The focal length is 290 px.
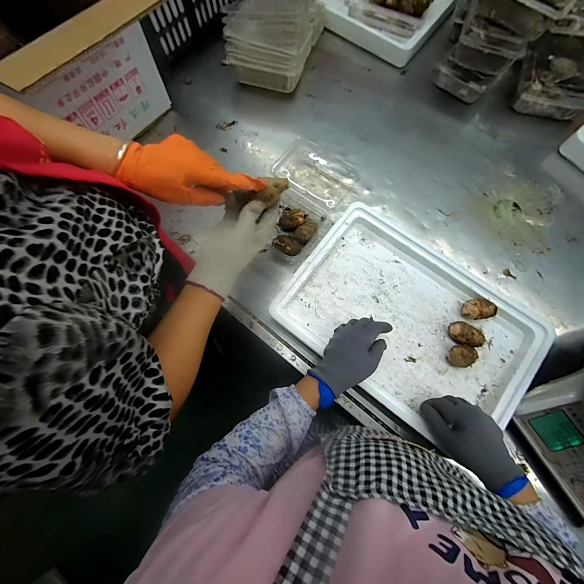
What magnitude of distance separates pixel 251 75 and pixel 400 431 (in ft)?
2.868

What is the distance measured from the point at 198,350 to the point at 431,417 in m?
0.378

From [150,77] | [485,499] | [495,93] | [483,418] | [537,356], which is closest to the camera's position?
[485,499]

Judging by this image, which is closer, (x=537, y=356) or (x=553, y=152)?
(x=537, y=356)

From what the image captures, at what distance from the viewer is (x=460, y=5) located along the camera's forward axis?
72.7 centimetres

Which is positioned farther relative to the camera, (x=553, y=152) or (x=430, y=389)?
(x=553, y=152)

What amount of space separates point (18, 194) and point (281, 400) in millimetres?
348

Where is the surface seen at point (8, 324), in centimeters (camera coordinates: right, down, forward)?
(-12.1, 1.4, 12.2)

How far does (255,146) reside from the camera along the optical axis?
69.8 cm

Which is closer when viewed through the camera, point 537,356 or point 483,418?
point 483,418

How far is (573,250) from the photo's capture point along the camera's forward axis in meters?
0.614

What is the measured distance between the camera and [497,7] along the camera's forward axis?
576 mm

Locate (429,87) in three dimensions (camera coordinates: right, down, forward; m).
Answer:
(0.359, -0.534, 0.745)

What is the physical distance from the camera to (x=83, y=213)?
9.89 inches

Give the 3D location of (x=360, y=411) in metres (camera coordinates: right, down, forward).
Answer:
(0.123, 0.215, 0.516)

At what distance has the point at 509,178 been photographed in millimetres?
673

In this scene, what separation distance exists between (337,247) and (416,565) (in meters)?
0.507

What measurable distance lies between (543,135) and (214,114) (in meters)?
0.818

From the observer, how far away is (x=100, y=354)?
180 millimetres

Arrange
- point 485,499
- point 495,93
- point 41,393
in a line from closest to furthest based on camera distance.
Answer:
point 41,393 < point 485,499 < point 495,93

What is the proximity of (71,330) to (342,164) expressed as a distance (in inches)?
25.31

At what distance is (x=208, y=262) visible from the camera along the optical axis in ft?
1.405

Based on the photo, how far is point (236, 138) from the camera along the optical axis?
2.302 feet
